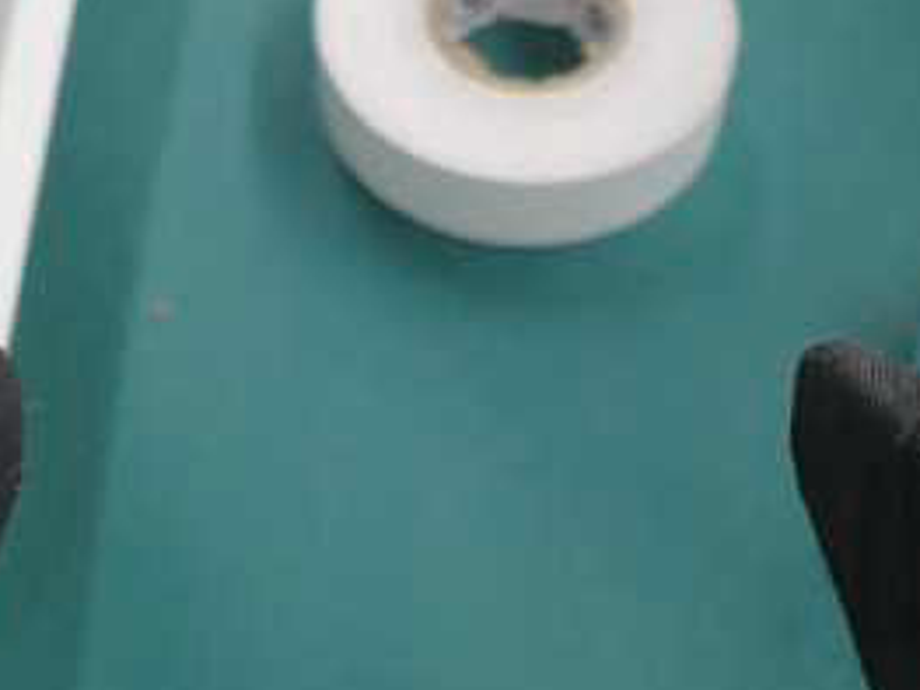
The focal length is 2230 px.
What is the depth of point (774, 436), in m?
0.374
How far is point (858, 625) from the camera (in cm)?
15.2
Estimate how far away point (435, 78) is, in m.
0.392
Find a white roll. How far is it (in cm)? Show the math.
Position in the image: (557, 148)
Endpoints: (320, 56), (736, 56)
Size in the image = 736 - 320 = 416 px
Actual size ≈ 7.4 cm
Distance = focal length * actual size / size in the image = 2230 * 7.4 / 416 = 39.7 cm
